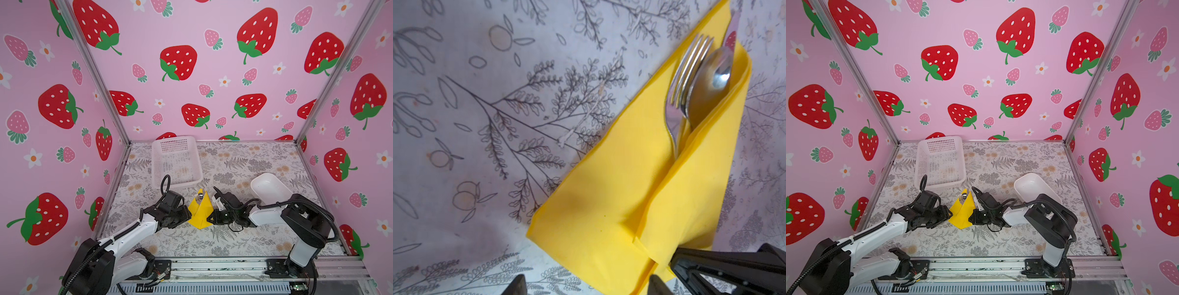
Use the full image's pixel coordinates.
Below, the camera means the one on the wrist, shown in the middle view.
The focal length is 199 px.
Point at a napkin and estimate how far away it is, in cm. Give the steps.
Position in the image: (619, 200)
Endpoints: (580, 278), (747, 84)
Apparent size = sqrt((747 - 580)^2 + (278 - 84)^2) = 256 px
Physical size: about 17.6 cm
Distance from the camera = focal length * physical size / apparent size = 199 * 17.6 / 256 = 13.7 cm
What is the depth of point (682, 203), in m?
0.147
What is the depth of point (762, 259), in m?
0.157
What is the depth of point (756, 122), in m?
0.195
